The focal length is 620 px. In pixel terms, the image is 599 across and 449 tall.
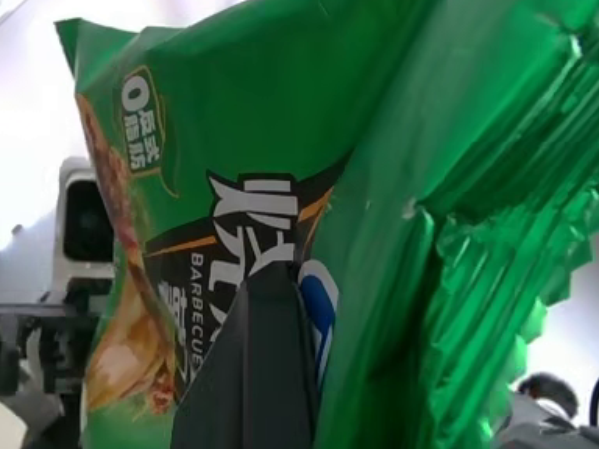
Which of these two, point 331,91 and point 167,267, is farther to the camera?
point 167,267

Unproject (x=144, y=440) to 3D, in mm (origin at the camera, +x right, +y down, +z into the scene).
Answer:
(-34, 48, 132)

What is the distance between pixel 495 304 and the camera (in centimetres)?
6.2

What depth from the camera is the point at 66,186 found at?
10.54 inches

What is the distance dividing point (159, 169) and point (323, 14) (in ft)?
0.176

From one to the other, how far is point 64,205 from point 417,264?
23.9 cm

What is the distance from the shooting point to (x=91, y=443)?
14.5 centimetres

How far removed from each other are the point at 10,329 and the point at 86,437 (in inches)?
4.24

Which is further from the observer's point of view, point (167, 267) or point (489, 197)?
point (167, 267)

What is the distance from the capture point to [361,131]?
0.271 ft

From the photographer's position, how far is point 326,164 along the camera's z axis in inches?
3.51

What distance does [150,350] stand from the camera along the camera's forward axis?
14.7cm

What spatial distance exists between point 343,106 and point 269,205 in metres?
0.022

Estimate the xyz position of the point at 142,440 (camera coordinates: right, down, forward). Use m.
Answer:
(-0.035, 0.048, 0.132)

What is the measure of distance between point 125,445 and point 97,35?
10.1 centimetres

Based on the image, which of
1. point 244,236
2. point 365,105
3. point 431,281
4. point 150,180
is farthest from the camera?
point 150,180

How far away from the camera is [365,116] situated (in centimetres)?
8.2

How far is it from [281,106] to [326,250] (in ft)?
0.090

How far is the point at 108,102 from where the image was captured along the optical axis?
0.452ft

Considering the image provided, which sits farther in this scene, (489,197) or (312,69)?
(312,69)

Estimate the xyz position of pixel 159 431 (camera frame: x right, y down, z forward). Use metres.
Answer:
(-0.030, 0.045, 0.130)

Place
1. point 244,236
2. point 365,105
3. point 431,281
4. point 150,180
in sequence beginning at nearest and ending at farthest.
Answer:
point 431,281
point 365,105
point 244,236
point 150,180

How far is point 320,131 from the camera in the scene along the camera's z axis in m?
0.090
